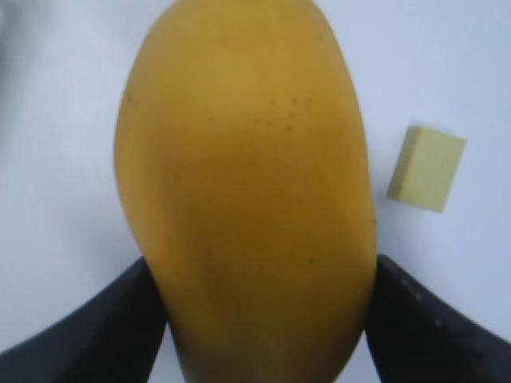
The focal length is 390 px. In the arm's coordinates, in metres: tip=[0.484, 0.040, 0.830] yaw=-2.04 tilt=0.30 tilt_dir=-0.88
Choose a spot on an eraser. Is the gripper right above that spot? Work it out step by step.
Eraser: at (427, 167)
Spot straight below the gripper: (263, 280)
Offset right in the image ≈ 0.074 m
Offset up in the image ≈ 0.032 m
Image right, in the arm's axes = (cos(yaw), sin(yaw)) = (cos(-2.04), sin(-2.04)) = (-0.452, -0.892)
Image up, in the arm's axes = (-sin(yaw), cos(yaw)) = (0.892, -0.452)
Move = offset right · image right + offset up · image up = 0.074 · (-0.452, -0.892) + 0.032 · (0.892, -0.452) = (-0.005, -0.080) m
New position = tip + move = (0.484, 0.040) + (-0.005, -0.080) = (0.479, -0.040) m
Distance to move = √((-0.005)² + (-0.080)²) = 0.080 m
Lined up (within 0.02 m)? 0.080 ≥ 0.02, so no
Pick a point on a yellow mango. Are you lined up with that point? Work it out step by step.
Yellow mango: at (243, 183)
Spot straight below the gripper: (263, 280)
Offset right in the image ≈ -0.010 m
Offset up in the image ≈ 0.035 m
Image right, in the arm's axes = (cos(yaw), sin(yaw)) = (cos(-2.04), sin(-2.04)) = (-0.452, -0.892)
Image up, in the arm's axes = (-sin(yaw), cos(yaw)) = (0.892, -0.452)
Move = offset right · image right + offset up · image up = -0.010 · (-0.452, -0.892) + 0.035 · (0.892, -0.452) = (0.036, -0.007) m
New position = tip + move = (0.484, 0.040) + (0.036, -0.007) = (0.520, 0.033) m
Distance to move = √(0.036² + (-0.007)²) = 0.037 m
Lined up (within 0.02 m)? 0.037 ≥ 0.02, so no
